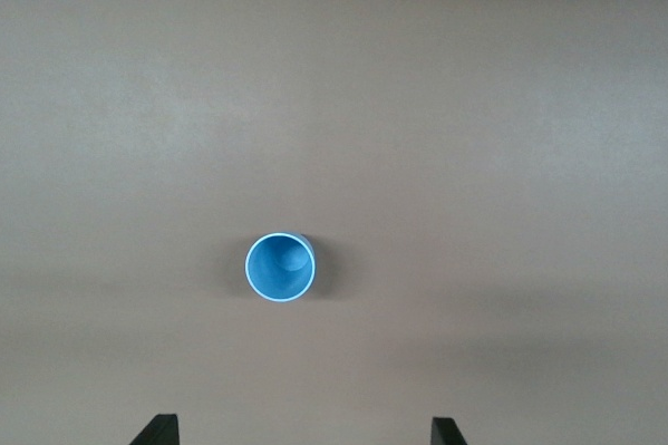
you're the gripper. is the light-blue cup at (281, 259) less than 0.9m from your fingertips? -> Yes.
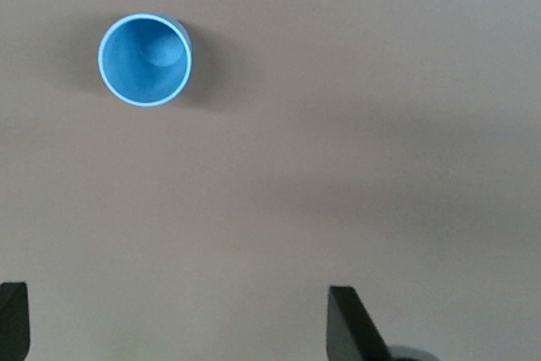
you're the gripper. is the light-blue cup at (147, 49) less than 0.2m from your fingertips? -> No.
